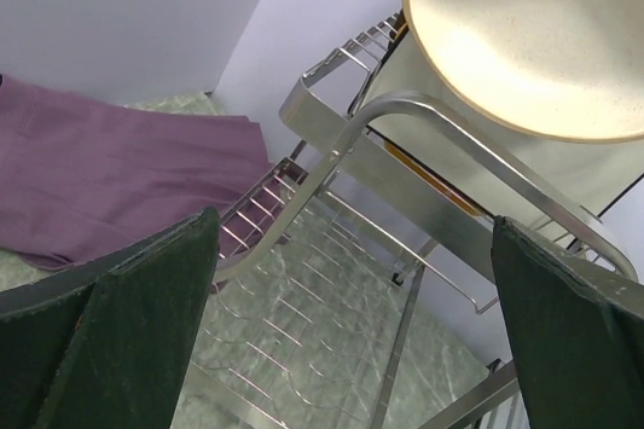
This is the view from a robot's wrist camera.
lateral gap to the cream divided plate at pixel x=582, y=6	11.2 centimetres to the right
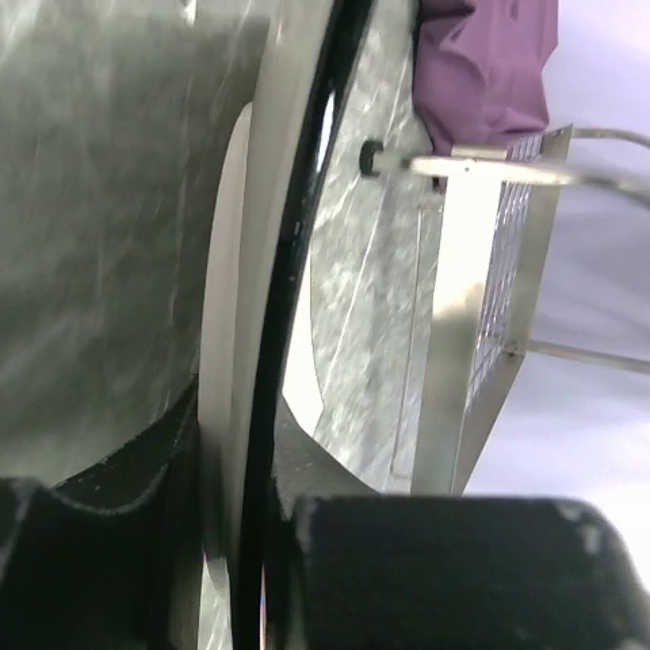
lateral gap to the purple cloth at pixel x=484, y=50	15.6 centimetres to the right
